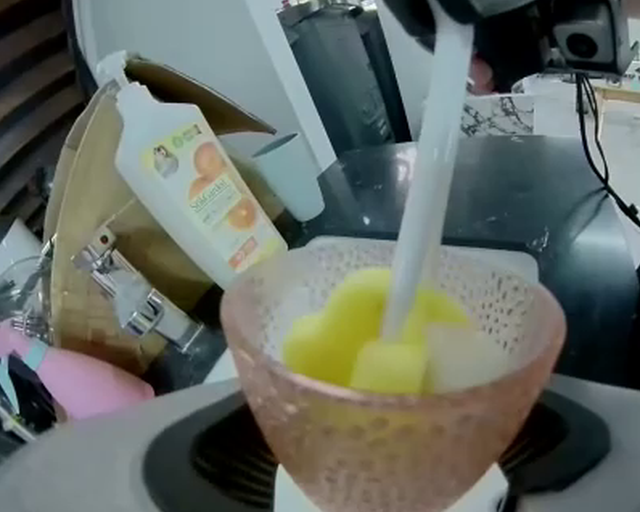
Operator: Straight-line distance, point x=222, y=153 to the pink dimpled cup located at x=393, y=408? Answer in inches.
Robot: 11.4 inches.
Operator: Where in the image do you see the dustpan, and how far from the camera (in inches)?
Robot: I can't tell, because I don't see any dustpan.
